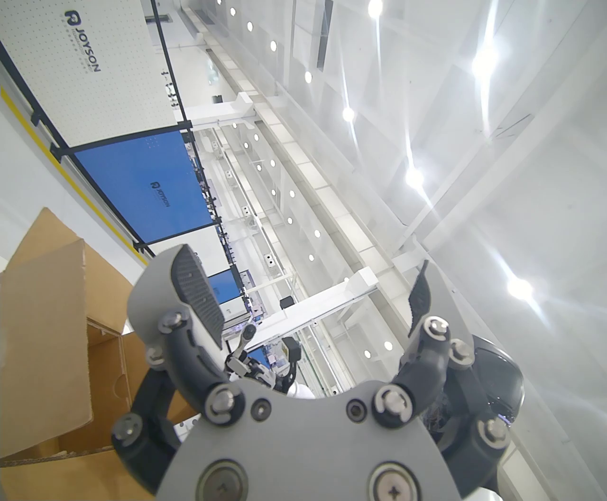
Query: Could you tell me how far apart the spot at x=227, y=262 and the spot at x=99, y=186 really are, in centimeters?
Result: ~236.7 centimeters.
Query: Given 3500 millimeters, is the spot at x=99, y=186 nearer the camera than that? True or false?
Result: True.
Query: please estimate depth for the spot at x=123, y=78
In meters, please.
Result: ~1.641 meters.
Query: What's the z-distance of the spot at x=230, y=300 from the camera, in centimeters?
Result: ~548.3 centimeters.
